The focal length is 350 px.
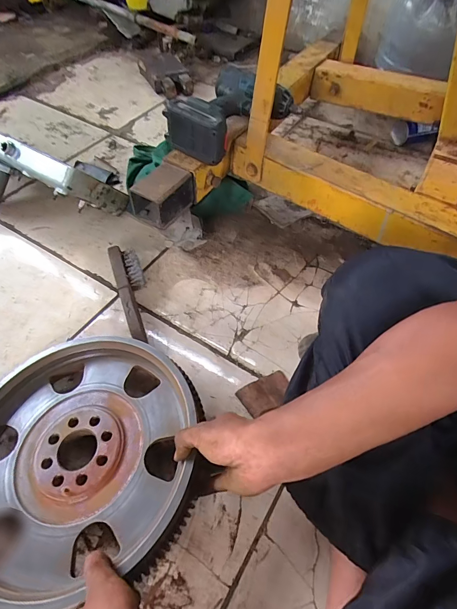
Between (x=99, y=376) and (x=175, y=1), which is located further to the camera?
(x=175, y=1)

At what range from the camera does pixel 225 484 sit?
39.0 centimetres

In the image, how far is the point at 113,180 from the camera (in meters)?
0.83

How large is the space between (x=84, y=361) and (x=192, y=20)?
1171 mm

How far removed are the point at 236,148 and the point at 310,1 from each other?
0.77 m

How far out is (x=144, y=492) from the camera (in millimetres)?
409

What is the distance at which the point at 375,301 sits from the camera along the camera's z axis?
1.254 ft

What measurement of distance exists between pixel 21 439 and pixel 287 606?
1.257 feet

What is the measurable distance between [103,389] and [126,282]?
202 mm

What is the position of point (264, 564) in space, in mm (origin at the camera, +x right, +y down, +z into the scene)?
(43, 313, 420)

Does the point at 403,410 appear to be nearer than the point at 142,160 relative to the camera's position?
Yes

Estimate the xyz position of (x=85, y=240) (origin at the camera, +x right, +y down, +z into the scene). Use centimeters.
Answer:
(-29.7, -13.2, 72.5)

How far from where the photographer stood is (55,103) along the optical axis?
3.340 ft

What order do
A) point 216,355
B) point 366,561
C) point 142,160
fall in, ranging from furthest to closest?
point 142,160, point 216,355, point 366,561

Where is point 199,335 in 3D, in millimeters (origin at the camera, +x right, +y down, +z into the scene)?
(-51, 53, 606)

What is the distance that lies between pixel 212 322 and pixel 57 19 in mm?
1346

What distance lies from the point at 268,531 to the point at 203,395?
19.8 centimetres

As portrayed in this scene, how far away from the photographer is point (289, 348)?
59.4 cm

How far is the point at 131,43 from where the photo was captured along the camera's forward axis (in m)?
1.23

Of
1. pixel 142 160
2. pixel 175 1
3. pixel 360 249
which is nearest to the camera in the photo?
pixel 360 249

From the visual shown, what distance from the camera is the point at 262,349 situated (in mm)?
594

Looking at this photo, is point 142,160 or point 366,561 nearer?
point 366,561

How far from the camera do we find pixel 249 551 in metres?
0.43
